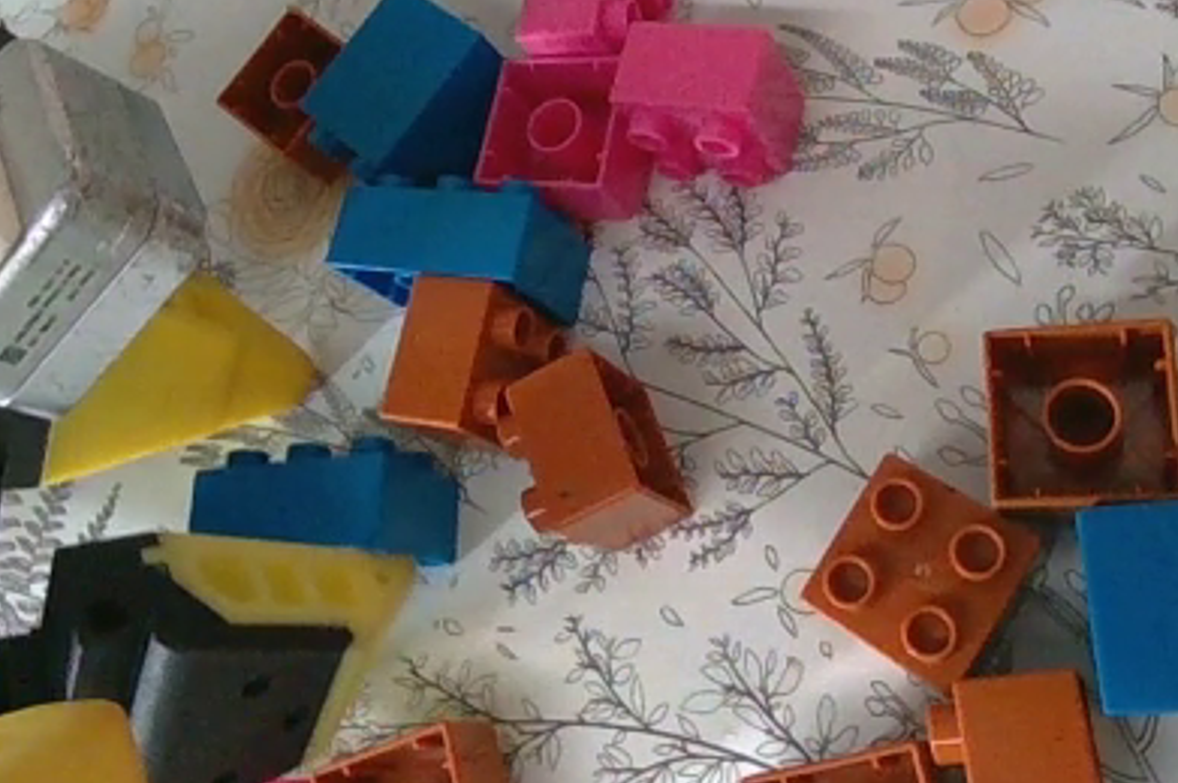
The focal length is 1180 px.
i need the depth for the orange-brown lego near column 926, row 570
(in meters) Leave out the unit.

0.205

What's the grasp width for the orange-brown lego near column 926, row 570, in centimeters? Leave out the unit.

3.2

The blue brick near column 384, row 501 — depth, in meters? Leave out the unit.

0.238

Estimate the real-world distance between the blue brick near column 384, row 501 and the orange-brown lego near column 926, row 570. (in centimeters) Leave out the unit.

10.8

